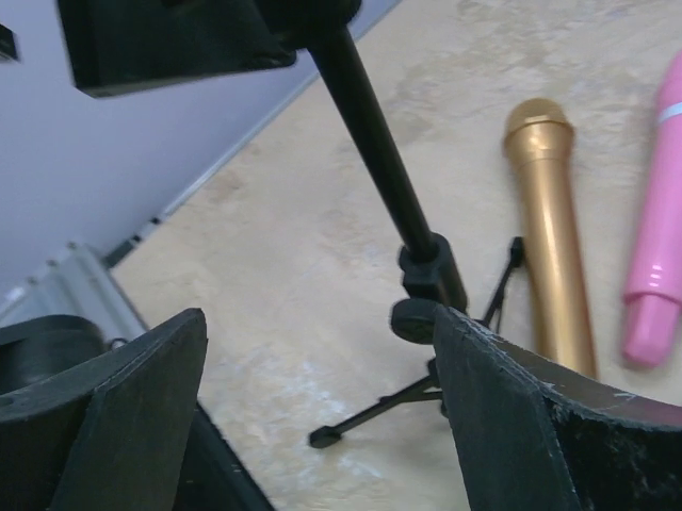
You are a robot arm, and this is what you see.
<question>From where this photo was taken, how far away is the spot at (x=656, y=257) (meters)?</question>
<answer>Roughly 0.268 m.</answer>
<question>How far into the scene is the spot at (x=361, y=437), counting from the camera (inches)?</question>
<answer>Roughly 11.7 in.</answer>
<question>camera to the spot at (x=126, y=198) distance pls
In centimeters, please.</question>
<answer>Roughly 53.6 cm.</answer>
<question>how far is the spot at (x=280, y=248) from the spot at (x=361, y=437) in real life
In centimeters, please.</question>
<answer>Roughly 18.4 cm.</answer>
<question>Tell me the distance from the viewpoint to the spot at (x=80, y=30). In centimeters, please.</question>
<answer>Roughly 14.7 cm.</answer>
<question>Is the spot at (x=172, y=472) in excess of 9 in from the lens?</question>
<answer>Nope.</answer>
